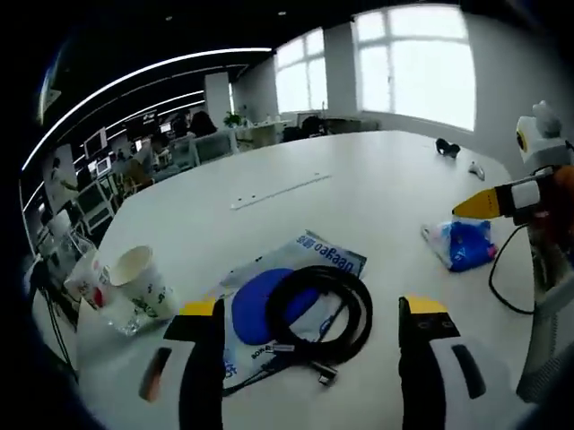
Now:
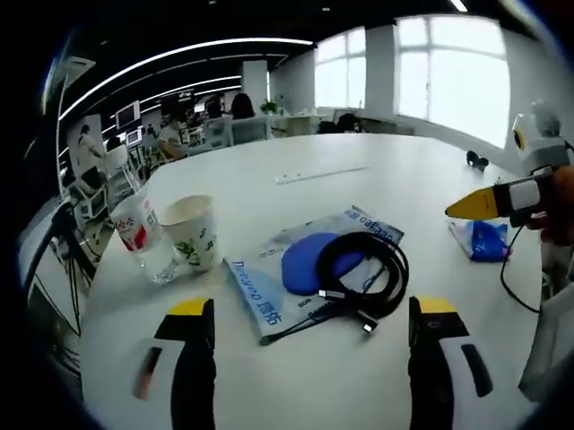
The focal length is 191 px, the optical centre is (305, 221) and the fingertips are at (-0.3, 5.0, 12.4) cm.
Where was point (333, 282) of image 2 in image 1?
[283, 332]
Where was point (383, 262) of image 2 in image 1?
[342, 298]
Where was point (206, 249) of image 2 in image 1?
[158, 302]
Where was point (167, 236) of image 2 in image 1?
[121, 292]
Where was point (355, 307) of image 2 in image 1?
[308, 359]
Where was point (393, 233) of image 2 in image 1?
[353, 259]
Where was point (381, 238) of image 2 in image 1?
[338, 269]
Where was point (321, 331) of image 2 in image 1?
[277, 382]
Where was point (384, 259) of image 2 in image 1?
[343, 294]
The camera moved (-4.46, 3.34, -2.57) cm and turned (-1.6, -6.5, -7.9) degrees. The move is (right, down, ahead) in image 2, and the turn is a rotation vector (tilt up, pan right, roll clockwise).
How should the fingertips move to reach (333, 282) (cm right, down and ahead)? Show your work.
Match in image 1: (283, 332)
Lens distortion: too large to triangulate
Depth ≈ 18.4 cm
Right of the camera ≈ 2.8 cm
Down from the camera ≈ 6.2 cm
Offset = (right, down, depth) - fingertips = (2.8, 6.2, 18.4) - (-0.3, 5.0, 12.4) = (3.1, 1.2, 6.0) cm
Between the fingers? no
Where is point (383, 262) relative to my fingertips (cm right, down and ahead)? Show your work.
Match in image 1: (342, 298)
Lens distortion: small
With the camera's turn undone = (342, 298) rotated by (1.6, 6.5, 7.9) degrees = (354, 300)
Shift in y = 300 - 262 = 38 px
Pixels from centre = 300 - 221 = 79 px
Depth = (focal length × move down - pixels from centre × move ahead) / shift = (191 × 3.34 - 79 × (-2.57)) / 38 = (637.94 - (-203.03)) / 38 = 840.97 / 38 = 22.1 cm
Right of the camera ≈ 9.7 cm
Down from the camera ≈ 5.2 cm
Offset = (right, down, depth) - fingertips = (9.7, 5.2, 22.1) - (-0.3, 5.0, 12.4) = (10.0, 0.2, 9.7) cm
Between the fingers? no
